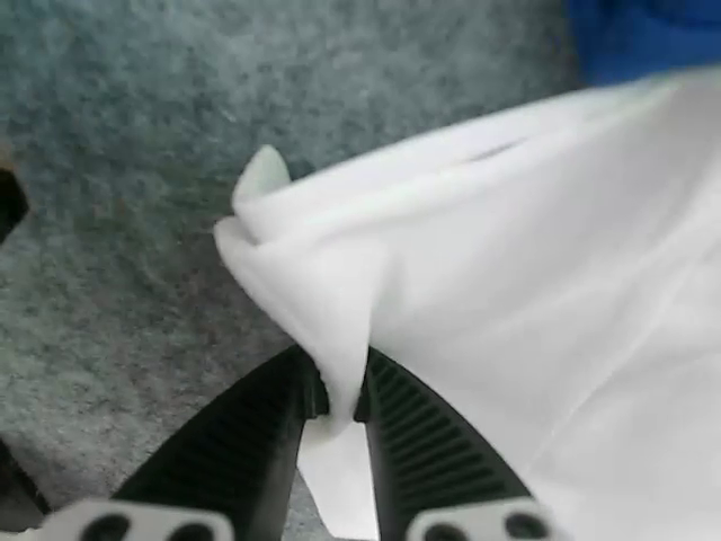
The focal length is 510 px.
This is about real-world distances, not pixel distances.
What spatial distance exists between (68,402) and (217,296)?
0.070 m

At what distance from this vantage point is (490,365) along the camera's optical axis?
0.117m

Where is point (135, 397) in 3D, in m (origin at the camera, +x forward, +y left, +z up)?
(0.143, 0.066, -0.035)

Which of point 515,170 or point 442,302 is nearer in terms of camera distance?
point 515,170

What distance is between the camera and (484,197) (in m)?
0.089

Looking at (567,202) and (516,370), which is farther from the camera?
(516,370)

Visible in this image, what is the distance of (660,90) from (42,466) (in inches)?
8.25

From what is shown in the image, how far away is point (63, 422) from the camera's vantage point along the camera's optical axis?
15.6 cm

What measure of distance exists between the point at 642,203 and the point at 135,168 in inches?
3.70

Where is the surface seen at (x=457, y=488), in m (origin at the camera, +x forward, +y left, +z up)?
(0.084, -0.014, -0.036)

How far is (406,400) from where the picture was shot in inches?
4.16

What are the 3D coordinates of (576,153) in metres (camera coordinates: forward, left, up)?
(0.084, -0.034, 0.019)

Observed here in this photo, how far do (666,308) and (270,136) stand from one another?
8.4cm

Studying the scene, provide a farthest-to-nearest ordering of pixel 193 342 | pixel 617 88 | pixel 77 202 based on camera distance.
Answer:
1. pixel 193 342
2. pixel 77 202
3. pixel 617 88

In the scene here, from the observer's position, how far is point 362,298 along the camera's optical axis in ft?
0.345

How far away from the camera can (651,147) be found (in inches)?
3.33

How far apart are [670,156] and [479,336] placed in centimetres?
5.0

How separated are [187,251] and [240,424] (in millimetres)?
38

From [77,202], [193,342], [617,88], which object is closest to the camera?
[617,88]

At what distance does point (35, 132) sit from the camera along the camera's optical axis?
0.305 feet

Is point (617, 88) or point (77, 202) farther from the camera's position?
point (77, 202)

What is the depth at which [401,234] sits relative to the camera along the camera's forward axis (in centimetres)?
9.6

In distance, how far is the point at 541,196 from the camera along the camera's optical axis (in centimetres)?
8.9
